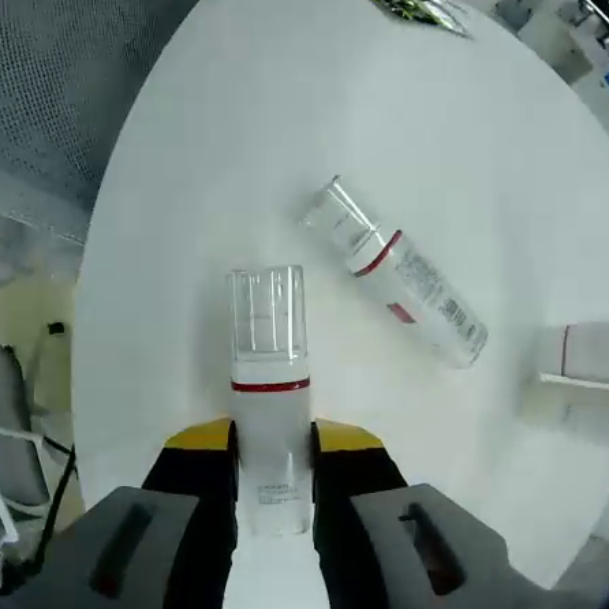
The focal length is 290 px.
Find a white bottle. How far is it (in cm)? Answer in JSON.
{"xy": [269, 347], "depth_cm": 9.6}
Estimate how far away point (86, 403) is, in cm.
13.1
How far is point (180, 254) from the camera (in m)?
0.142
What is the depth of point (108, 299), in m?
0.137
